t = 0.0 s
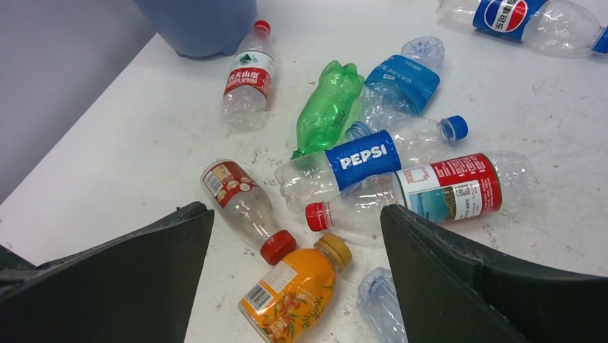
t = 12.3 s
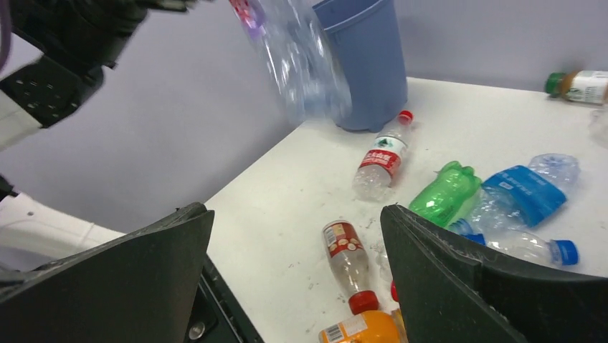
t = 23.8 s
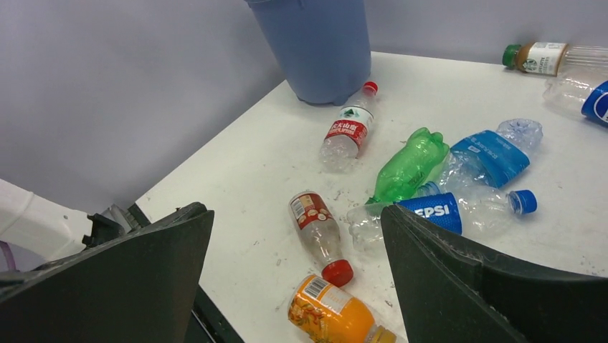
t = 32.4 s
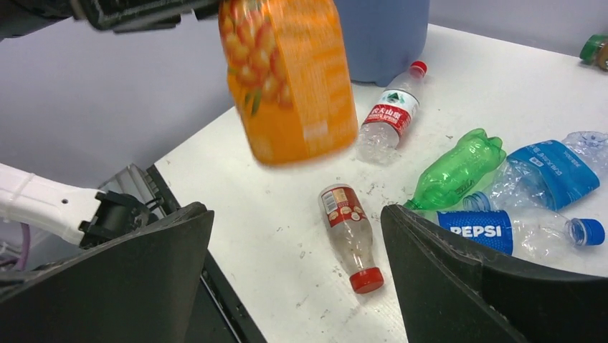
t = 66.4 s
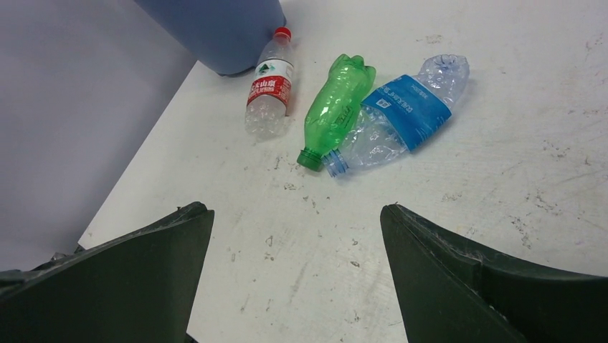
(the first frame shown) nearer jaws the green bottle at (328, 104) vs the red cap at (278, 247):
The red cap.
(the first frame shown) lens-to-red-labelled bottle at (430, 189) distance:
30.3 centimeters.
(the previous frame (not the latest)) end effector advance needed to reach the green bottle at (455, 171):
18.3 centimeters.
